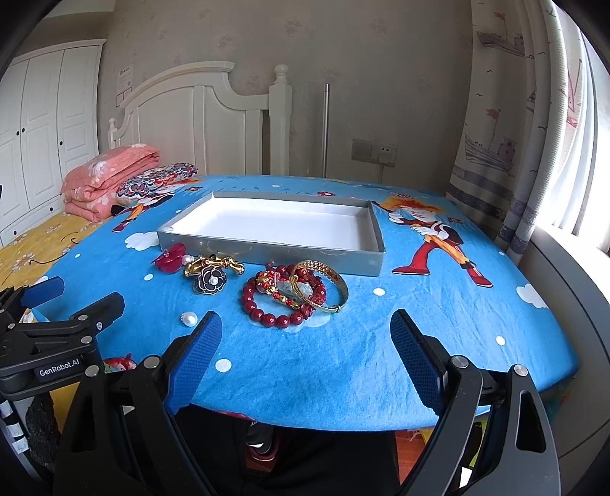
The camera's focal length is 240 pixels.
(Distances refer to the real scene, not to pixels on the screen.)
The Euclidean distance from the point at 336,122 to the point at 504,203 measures 68.5 cm.
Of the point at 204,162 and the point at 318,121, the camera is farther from the point at 204,162.
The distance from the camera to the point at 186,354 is 7.5 cm.
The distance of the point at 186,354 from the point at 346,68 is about 101.6 cm.
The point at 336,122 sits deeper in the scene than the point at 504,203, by 39.0 cm.
